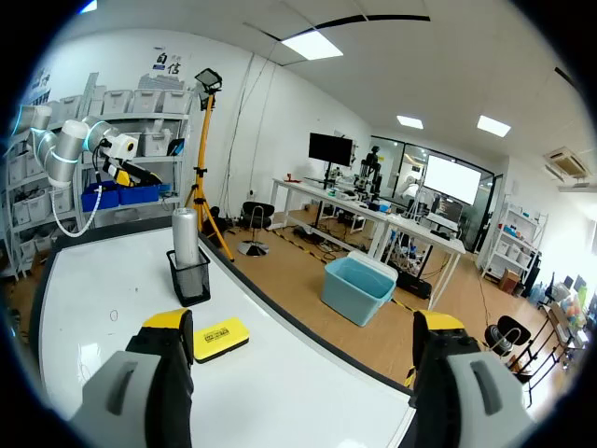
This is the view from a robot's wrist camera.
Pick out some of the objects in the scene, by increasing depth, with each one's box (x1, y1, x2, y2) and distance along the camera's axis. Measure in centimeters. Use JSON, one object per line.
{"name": "yellow whiteboard eraser", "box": [193, 317, 249, 363], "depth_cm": 25.2}
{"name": "black mesh pen holder", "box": [166, 247, 211, 307], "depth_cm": 32.6}
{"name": "white storage bin", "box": [162, 90, 191, 114], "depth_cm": 125.7}
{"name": "white storage bin", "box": [143, 132, 172, 156], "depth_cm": 131.1}
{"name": "light blue plastic bin", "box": [322, 258, 396, 327], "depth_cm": 133.1}
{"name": "white projection screen", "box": [423, 155, 480, 204], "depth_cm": 155.9}
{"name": "yellow tripod", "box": [185, 92, 234, 261], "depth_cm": 175.0}
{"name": "black computer monitor", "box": [309, 133, 353, 166], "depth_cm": 232.3}

